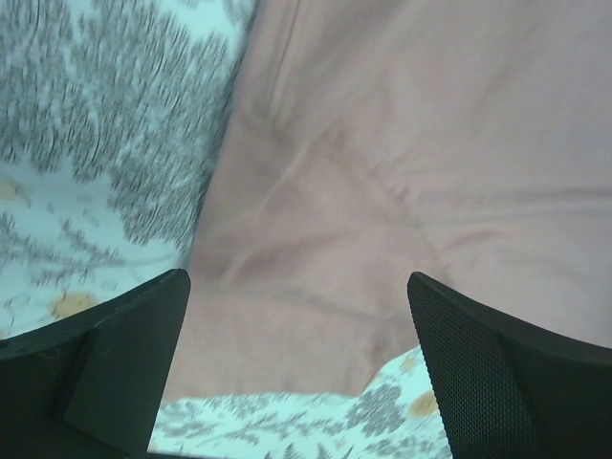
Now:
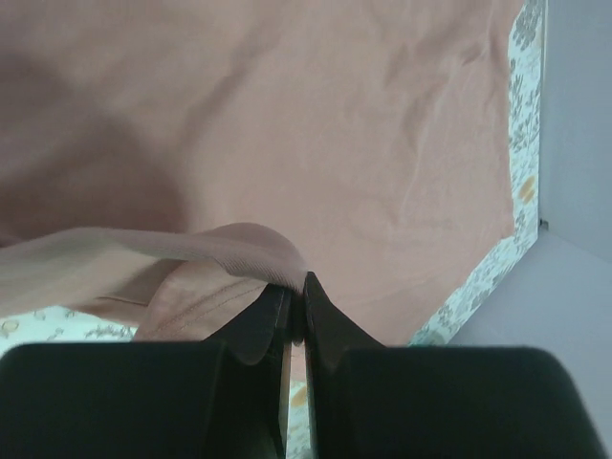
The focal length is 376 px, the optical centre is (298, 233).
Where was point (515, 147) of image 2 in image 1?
out of view
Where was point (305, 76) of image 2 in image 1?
out of view
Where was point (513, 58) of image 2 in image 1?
out of view
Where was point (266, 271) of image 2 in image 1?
moved
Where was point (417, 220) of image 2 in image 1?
out of view
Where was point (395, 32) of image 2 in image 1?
out of view
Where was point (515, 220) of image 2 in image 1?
out of view
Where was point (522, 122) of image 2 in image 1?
out of view
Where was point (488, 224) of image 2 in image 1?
out of view
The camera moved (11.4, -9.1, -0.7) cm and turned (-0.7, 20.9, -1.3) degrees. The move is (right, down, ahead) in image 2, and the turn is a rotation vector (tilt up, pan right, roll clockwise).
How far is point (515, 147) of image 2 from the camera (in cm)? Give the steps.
In image 1: out of view, so can't triangulate
Estimated depth ≈ 47.8 cm
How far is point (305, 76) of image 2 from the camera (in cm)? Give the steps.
In image 1: out of view, so can't triangulate
Estimated depth ≈ 23.6 cm
